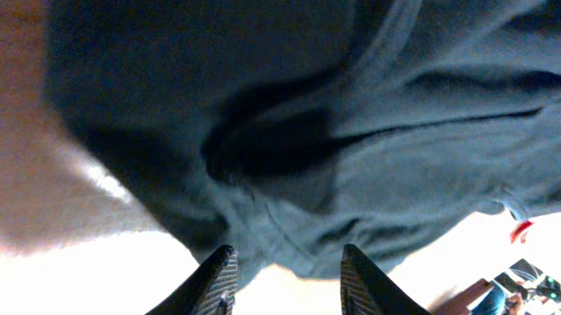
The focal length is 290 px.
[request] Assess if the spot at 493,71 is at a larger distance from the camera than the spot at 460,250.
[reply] Nope
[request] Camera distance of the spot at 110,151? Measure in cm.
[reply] 6.6
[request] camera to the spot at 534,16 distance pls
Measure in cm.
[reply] 10.0
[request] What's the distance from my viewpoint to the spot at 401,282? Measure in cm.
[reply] 25.8
